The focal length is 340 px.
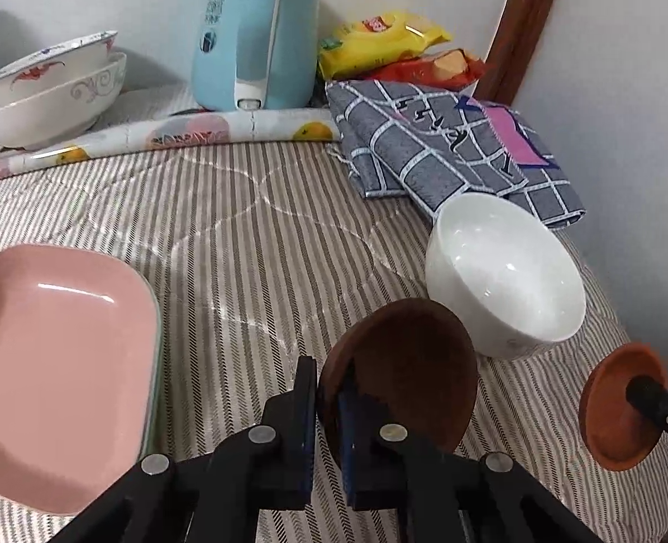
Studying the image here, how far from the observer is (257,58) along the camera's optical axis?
25.5cm

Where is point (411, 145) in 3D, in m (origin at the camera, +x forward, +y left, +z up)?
(0.253, -0.061, 0.099)

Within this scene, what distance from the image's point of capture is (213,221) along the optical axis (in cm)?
25.0

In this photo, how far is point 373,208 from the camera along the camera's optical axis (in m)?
0.29

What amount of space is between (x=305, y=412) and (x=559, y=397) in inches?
8.81

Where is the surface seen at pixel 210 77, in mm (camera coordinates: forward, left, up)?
(304, 128, 205)

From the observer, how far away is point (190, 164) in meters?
0.28

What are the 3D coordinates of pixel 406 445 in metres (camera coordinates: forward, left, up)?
(0.071, -0.017, -0.040)

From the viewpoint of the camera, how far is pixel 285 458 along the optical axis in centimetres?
7.0

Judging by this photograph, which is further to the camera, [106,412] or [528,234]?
[528,234]

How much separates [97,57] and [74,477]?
0.37 m

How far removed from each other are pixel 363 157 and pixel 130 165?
0.22 meters

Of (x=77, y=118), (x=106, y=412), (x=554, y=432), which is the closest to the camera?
(x=106, y=412)

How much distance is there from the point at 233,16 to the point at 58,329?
30.4 centimetres

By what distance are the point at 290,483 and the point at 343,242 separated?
0.21 m

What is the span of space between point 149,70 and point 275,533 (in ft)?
1.75

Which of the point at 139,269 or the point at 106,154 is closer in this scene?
the point at 139,269

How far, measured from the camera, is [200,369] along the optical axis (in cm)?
17.7

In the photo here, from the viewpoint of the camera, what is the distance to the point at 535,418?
19.3cm

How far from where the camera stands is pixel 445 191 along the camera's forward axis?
0.768ft

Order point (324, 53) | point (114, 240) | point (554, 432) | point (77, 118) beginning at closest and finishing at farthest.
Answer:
point (554, 432) < point (114, 240) < point (77, 118) < point (324, 53)

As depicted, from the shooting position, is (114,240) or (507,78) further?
(507,78)

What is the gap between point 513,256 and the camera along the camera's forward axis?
240mm
